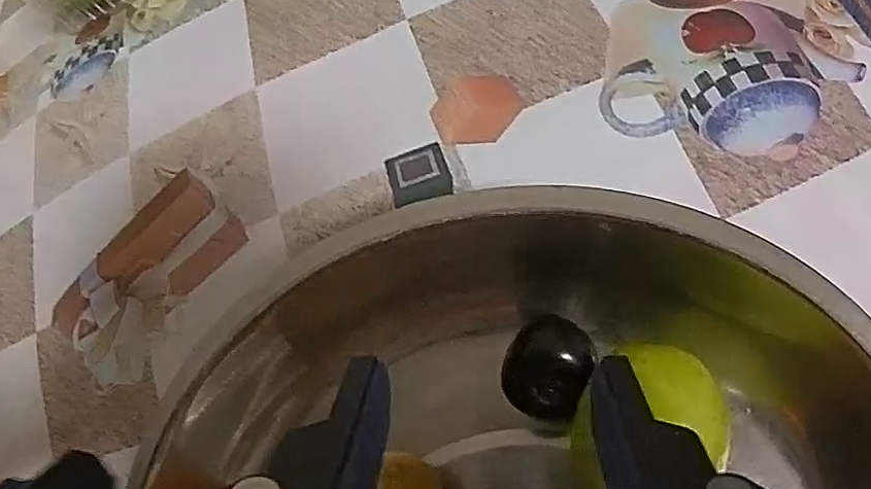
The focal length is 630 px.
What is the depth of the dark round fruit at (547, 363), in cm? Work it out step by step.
Real span ≈ 2.7 cm
Edges: (526, 414), (567, 320)
Span in the image = √((567 − 526)² + (414 − 320)²) = 103 px
Depth = focal length × real span ÷ span in the image = 630 × 2.7 ÷ 103 = 16.5 cm
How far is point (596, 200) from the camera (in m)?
0.158
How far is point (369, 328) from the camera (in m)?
0.178
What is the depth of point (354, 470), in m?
0.087
